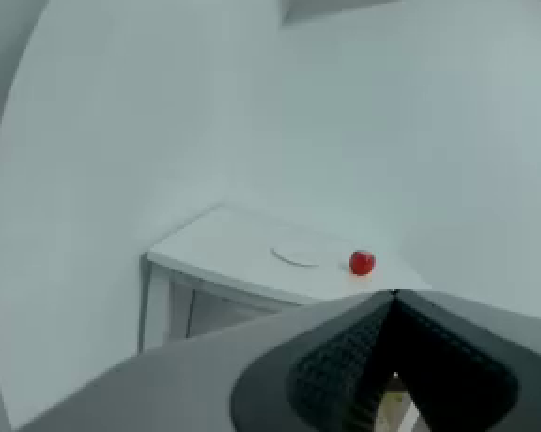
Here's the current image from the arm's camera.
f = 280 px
**Depth comparison between the apple @ (361, 263) and pixel (160, 49): which is farther?**
apple @ (361, 263)

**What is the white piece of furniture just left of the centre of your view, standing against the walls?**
It is a white table.

**Could you estimate how far pixel (502, 32) is from the camera (millimetres)? Number only.**
953

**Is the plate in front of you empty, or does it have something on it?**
Empty

**How far is pixel (449, 169) from the apple @ (361, 263) (millimetres)? Number only.**
689

**what is distance of pixel (485, 252) to the camera
In millimetres, please. Number only.**
1157

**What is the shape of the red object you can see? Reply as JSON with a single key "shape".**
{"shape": "round"}

